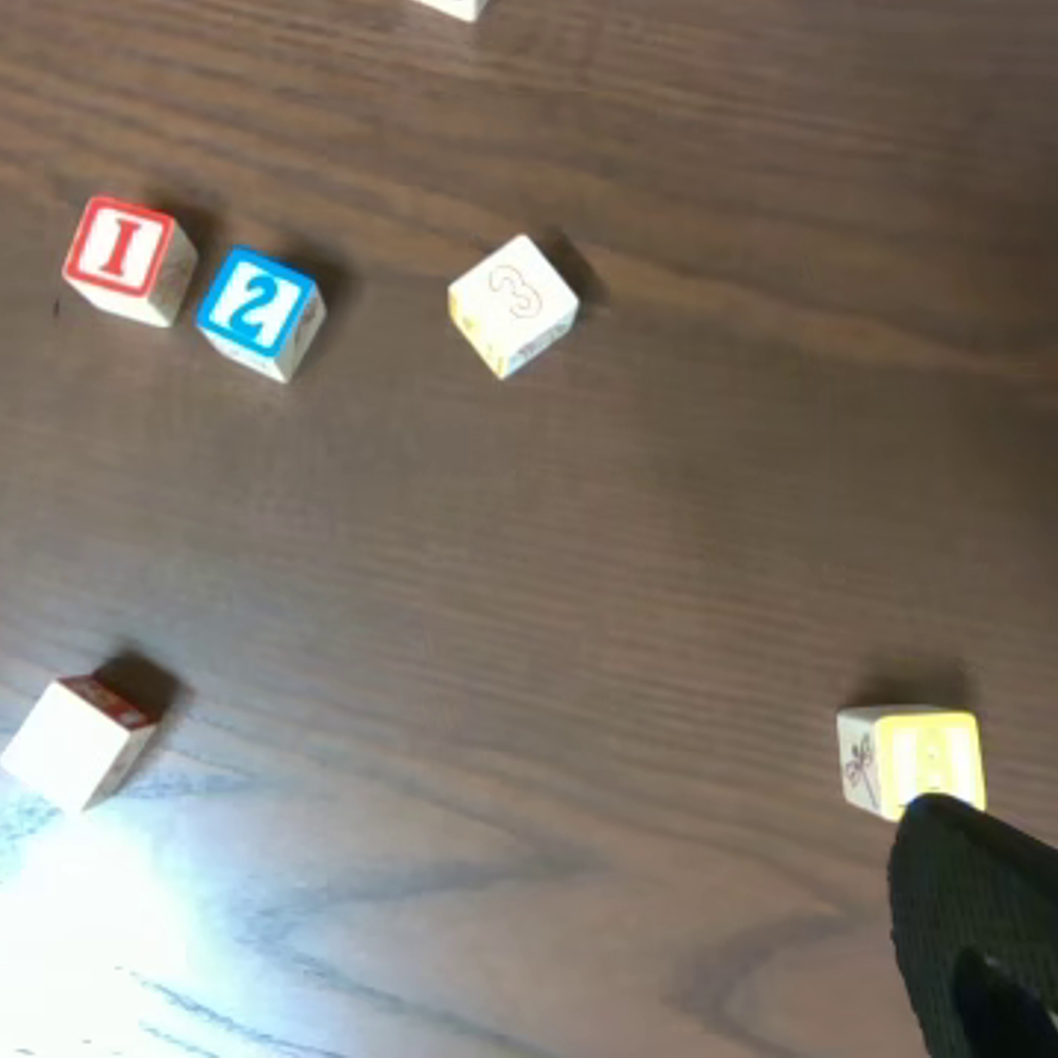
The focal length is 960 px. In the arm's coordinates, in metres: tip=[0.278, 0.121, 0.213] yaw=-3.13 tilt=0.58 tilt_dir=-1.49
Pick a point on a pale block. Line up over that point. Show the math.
Pale block: at (909, 744)
Where the gripper would land: (446, 733)
Gap right in the image ≈ 0.137 m
Gap up in the image ≈ -0.002 m
Image right, in the arm's axes = (cos(yaw), sin(yaw)) = (cos(-3.13), sin(-3.13)) = (-1.000, -0.012)
Image up, in the arm's axes = (-sin(yaw), cos(yaw)) = (0.012, -1.000)
Move = gap right · image right + gap up · image up = 0.137 · (-1.000, -0.012) + (-0.002) · (0.012, -1.000) = (-0.137, 0.000) m
New position = tip + move = (0.278, 0.121) + (-0.137, 0.000) = (0.141, 0.121) m
Distance to move = √((-0.137)² + 0.000²) = 0.137 m
Already lined up (within 0.02 m)? 0.137 ≥ 0.02, so no
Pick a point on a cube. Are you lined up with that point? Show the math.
Cube: at (131, 266)
Where the gripper would land: (446, 733)
Gap right in the image ≈ -0.101 m
Gap up in the image ≈ 0.149 m
Image right, in the arm's axes = (cos(yaw), sin(yaw)) = (cos(-3.13), sin(-3.13)) = (-1.000, -0.012)
Image up, in the arm's axes = (-sin(yaw), cos(yaw)) = (0.012, -1.000)
Move = gap right · image right + gap up · image up = -0.101 · (-1.000, -0.012) + 0.149 · (0.012, -1.000) = (0.103, -0.148) m
New position = tip + move = (0.278, 0.121) + (0.103, -0.148) = (0.381, -0.027) m
Distance to move = √(0.103² + (-0.148)²) = 0.180 m
Lined up (within 0.02 m)? 0.180 ≥ 0.02, so no
